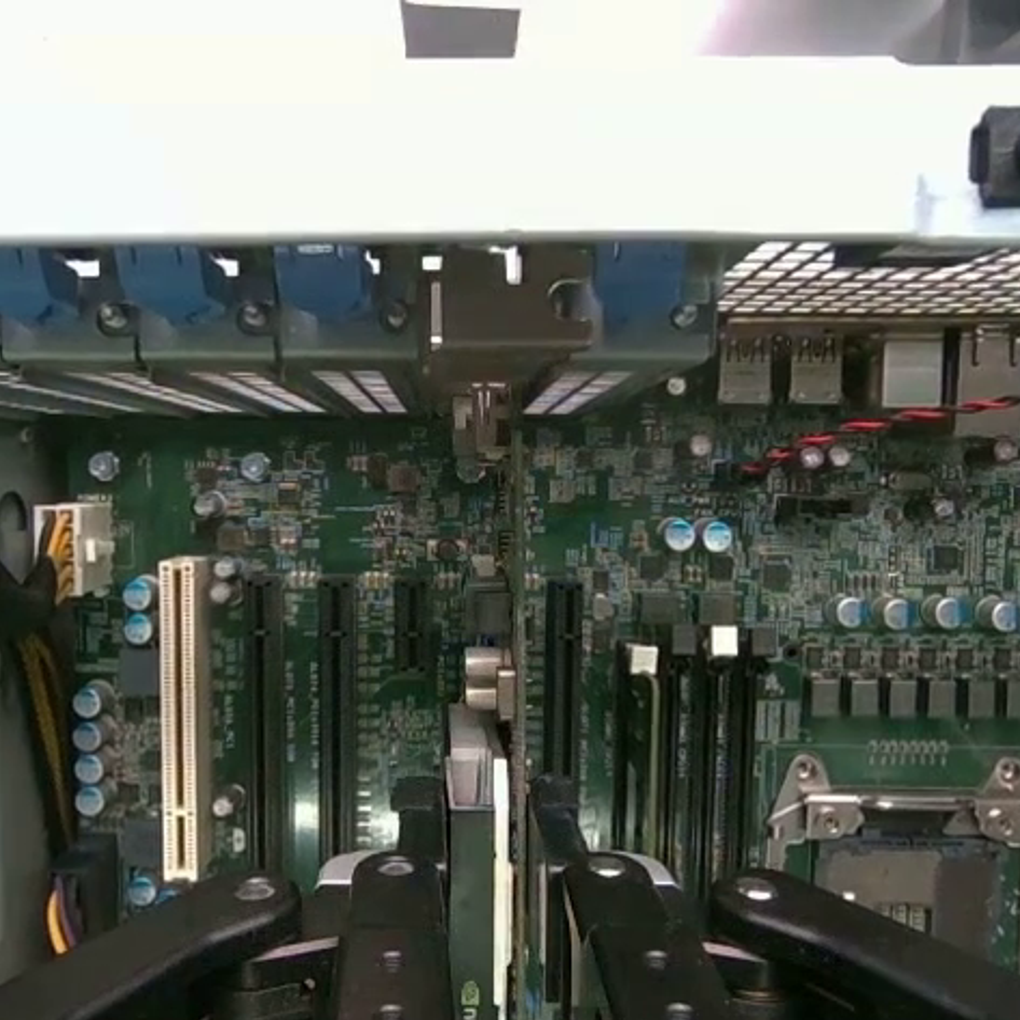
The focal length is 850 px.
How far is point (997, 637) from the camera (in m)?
0.228
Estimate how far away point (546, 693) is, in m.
0.230
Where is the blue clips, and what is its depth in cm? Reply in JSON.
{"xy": [322, 279], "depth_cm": 10.8}
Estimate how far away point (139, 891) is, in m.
0.231
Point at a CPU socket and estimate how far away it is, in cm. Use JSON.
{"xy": [902, 829], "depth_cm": 23.0}
